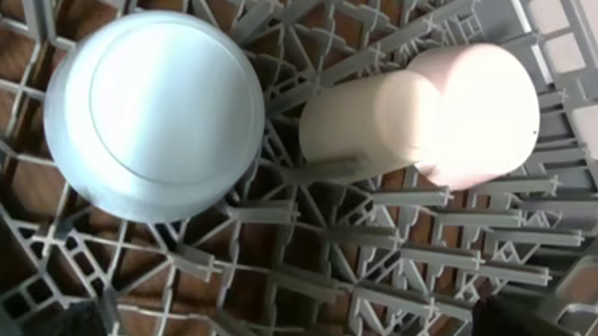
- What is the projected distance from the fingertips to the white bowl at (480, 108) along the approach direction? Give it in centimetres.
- approximately 22.7 cm
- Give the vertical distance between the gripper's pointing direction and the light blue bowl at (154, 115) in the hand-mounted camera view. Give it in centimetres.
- up by 0.5 cm
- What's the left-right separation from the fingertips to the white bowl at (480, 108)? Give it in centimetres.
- right by 14.1 cm
